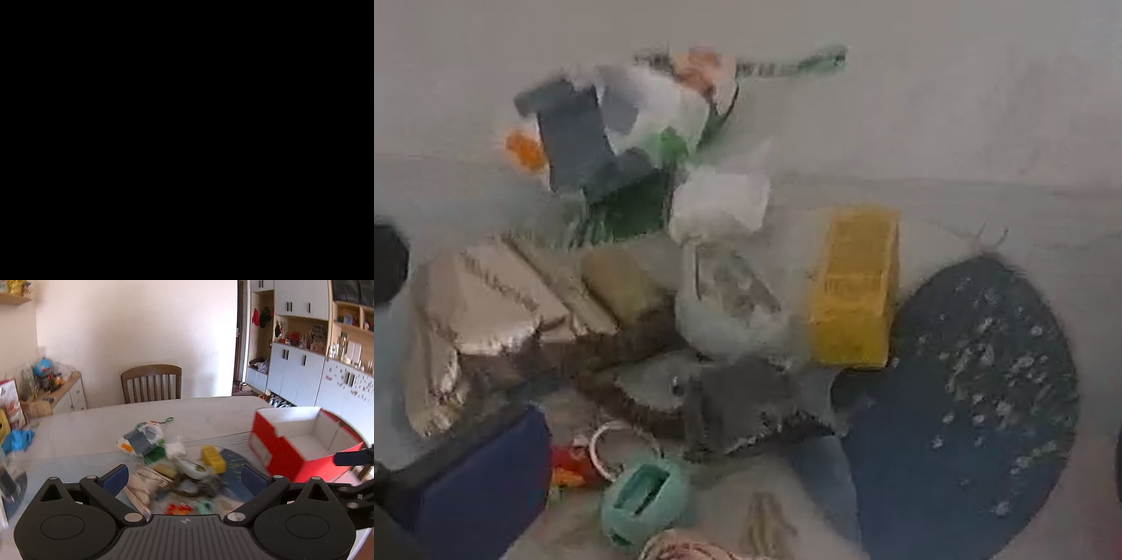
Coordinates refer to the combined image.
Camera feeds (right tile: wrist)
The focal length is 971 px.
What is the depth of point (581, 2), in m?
0.75
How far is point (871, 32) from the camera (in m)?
0.67
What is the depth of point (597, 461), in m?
0.36
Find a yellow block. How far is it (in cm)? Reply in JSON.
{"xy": [856, 287], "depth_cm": 40.2}
